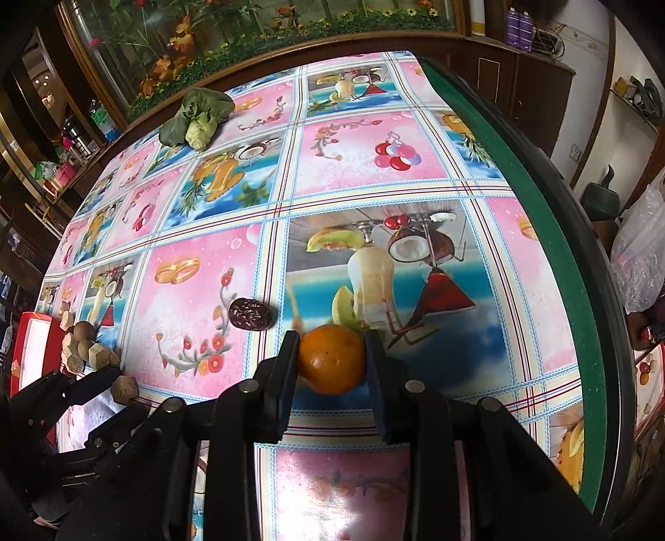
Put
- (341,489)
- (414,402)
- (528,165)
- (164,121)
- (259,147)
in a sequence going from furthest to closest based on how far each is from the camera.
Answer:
(164,121) → (259,147) → (528,165) → (341,489) → (414,402)

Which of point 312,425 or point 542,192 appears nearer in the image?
point 312,425

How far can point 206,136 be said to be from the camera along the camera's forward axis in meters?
0.278

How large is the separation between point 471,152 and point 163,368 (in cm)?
30.1

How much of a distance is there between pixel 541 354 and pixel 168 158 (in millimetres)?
493

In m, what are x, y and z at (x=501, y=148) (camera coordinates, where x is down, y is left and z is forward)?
(-0.120, -0.164, 0.181)

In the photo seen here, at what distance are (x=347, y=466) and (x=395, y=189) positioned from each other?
0.581ft

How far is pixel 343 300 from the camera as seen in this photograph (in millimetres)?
142

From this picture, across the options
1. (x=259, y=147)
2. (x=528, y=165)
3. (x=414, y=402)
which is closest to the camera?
(x=414, y=402)

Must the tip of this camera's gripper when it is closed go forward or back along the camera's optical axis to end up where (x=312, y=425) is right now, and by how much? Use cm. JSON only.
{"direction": "back", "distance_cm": 1.8}

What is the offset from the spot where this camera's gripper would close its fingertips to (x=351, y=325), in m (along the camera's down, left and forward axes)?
(-0.010, -0.011, 0.005)

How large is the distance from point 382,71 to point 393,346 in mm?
370

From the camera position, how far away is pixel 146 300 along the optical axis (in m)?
0.177

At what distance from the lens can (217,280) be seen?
16.9cm

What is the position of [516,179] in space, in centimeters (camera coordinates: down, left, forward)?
(-7.8, -15.5, 15.9)

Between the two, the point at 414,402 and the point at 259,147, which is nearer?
the point at 414,402

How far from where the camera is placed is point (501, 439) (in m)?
0.049

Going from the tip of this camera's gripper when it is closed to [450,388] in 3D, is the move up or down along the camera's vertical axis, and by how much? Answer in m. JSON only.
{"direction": "down", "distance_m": 0.018}

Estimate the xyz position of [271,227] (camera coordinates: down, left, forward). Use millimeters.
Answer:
(-35, 42, 181)

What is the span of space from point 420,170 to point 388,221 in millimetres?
60

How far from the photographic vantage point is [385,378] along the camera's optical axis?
8.4 centimetres

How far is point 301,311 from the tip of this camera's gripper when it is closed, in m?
0.028

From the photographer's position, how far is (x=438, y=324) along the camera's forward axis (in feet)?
0.403

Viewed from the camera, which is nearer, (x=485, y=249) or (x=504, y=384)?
(x=504, y=384)

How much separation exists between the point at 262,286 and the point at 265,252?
2.6cm

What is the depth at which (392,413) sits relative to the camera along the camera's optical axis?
0.070 metres

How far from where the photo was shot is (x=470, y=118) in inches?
8.37
